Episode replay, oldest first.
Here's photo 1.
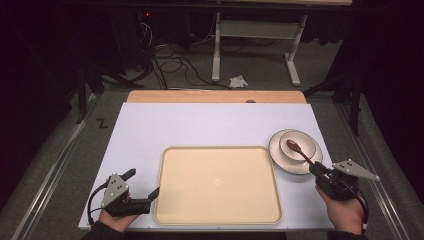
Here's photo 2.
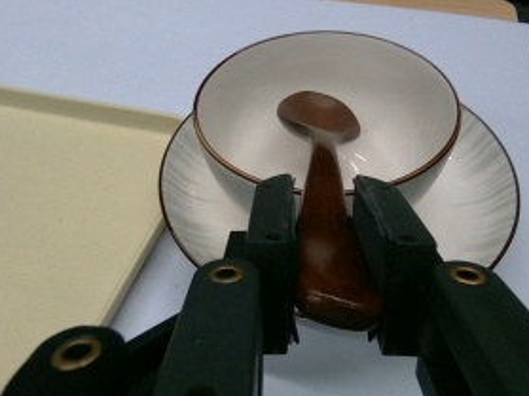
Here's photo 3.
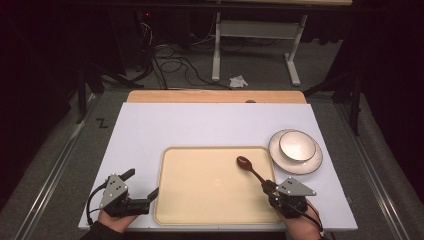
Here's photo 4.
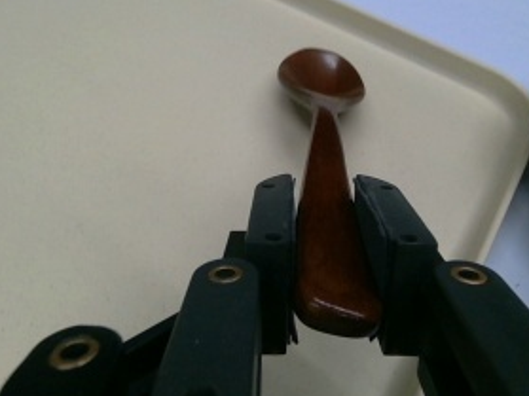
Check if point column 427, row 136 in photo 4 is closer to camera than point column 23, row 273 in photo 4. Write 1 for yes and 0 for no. 0
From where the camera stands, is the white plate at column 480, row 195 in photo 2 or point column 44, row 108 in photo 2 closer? white plate at column 480, row 195 in photo 2
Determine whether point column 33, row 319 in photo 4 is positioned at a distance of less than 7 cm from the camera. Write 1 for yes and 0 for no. 0
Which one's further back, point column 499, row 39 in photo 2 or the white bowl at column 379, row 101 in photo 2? point column 499, row 39 in photo 2
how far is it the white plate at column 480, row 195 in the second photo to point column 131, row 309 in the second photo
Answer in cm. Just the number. 18
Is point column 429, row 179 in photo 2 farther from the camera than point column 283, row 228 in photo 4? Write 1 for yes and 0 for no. 1
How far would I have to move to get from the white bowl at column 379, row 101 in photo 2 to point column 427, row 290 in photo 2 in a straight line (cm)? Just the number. 16
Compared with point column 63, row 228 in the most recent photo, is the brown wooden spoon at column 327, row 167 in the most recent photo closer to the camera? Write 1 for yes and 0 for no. 1
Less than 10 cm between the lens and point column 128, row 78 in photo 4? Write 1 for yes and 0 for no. 0
